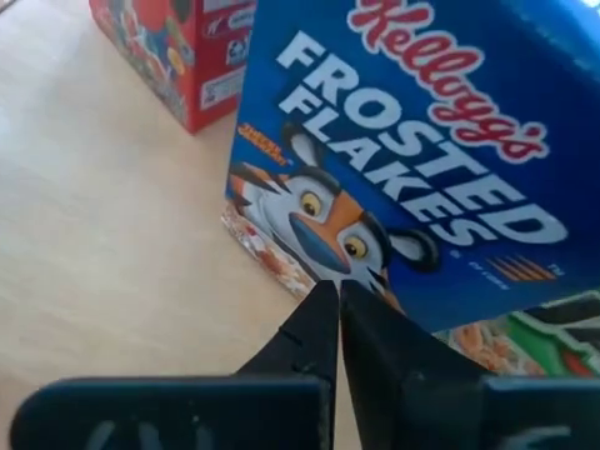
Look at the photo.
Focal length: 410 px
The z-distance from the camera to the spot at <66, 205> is 5.8 inches.
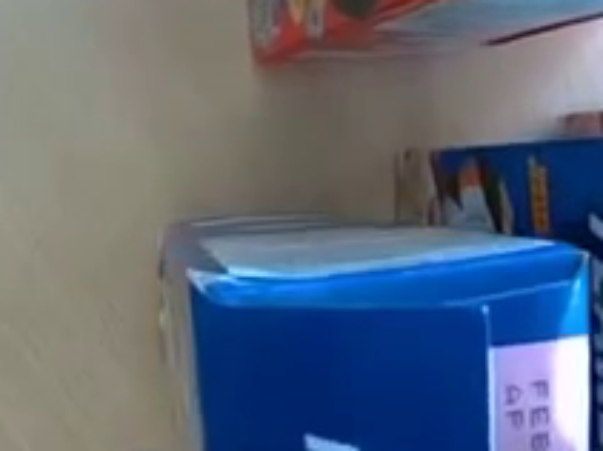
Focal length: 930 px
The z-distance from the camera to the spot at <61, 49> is 8.0 inches.
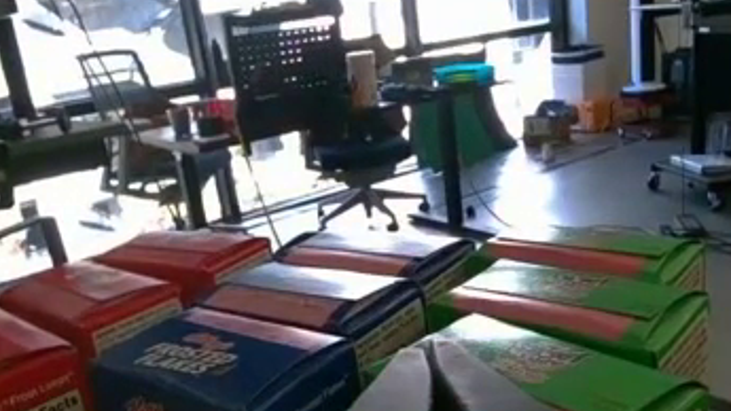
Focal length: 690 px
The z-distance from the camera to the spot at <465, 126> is 197.6 inches.
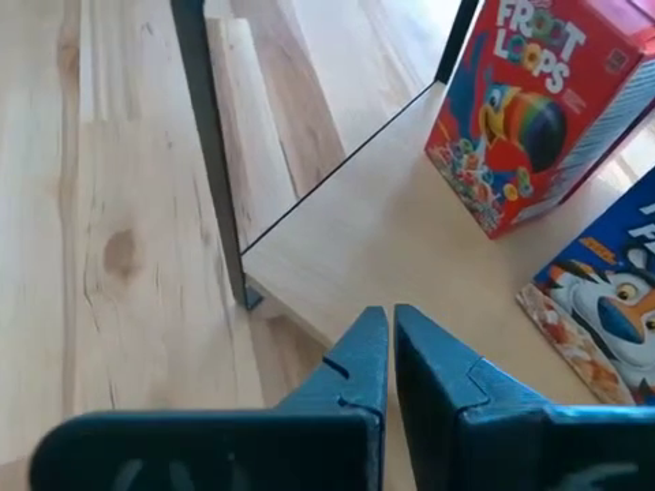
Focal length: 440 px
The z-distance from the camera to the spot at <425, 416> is 2.9 inches.
